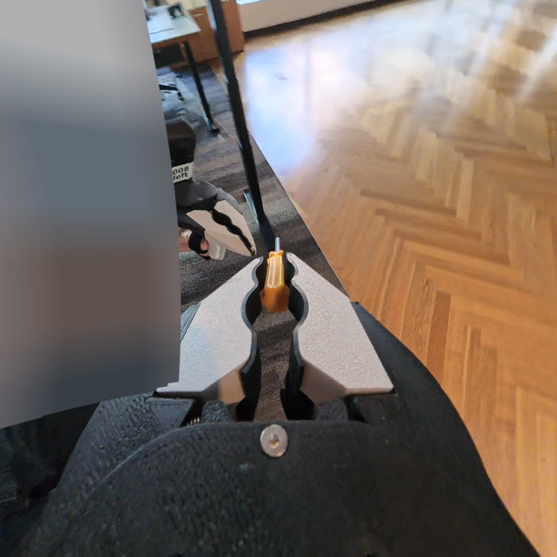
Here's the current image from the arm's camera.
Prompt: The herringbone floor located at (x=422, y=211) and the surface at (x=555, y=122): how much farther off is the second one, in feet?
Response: 1.0

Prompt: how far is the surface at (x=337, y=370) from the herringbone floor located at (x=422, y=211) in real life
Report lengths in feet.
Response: 5.6

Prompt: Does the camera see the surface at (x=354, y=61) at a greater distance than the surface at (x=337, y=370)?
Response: Yes.

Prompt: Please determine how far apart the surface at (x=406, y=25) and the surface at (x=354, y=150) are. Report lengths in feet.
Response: 8.5

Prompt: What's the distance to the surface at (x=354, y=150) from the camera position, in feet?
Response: 5.9

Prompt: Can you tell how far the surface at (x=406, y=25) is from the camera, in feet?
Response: 9.5

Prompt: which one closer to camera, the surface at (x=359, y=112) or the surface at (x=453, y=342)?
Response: surface at (x=453, y=342)

